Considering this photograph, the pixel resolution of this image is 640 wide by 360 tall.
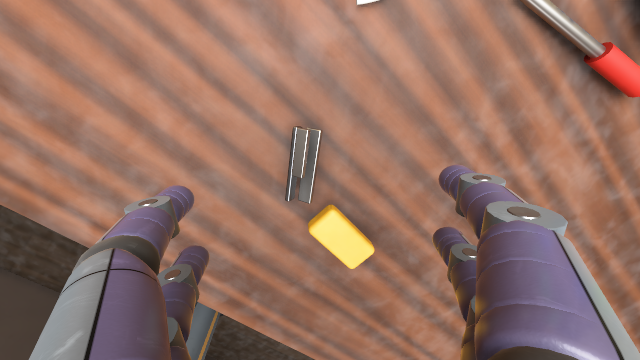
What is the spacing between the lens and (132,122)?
26.7 cm

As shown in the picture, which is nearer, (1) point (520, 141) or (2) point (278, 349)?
(1) point (520, 141)

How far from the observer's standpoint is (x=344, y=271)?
37.1 cm

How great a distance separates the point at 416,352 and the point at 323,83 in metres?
0.53

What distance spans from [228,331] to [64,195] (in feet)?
4.82

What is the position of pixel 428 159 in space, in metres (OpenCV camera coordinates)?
(0.154, -0.029, 0.322)

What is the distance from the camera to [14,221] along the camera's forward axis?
41.56 inches

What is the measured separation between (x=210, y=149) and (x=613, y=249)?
2.334 feet

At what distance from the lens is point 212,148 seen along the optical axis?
0.29 meters

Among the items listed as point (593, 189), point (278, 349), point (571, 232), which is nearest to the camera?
point (593, 189)

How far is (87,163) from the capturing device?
277mm

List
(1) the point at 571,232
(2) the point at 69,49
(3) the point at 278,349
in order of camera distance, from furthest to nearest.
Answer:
1. (3) the point at 278,349
2. (1) the point at 571,232
3. (2) the point at 69,49

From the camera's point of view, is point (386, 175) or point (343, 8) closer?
point (343, 8)

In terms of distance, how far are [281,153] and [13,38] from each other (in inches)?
11.48

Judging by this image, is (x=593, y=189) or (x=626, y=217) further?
(x=626, y=217)

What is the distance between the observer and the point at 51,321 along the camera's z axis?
4.9 centimetres

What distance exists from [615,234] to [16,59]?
89.2cm

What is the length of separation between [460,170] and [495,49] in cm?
25.9

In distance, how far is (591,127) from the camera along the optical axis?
33.2 centimetres

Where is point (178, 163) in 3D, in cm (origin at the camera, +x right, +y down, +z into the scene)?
(-18.0, -2.1, 28.8)

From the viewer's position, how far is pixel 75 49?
0.24 meters

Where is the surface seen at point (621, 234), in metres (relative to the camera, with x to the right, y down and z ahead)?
(0.542, 0.098, 0.408)

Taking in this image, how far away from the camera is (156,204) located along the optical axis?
111 mm
